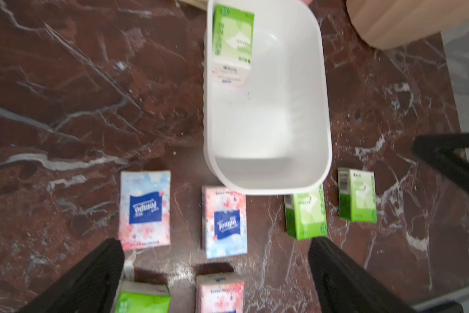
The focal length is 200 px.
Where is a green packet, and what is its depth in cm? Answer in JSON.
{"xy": [305, 207], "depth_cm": 26.7}
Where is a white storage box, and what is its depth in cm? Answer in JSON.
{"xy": [268, 136], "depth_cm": 29.6}
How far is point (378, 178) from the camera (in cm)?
36.0
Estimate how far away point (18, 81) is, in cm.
21.4
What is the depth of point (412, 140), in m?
0.41
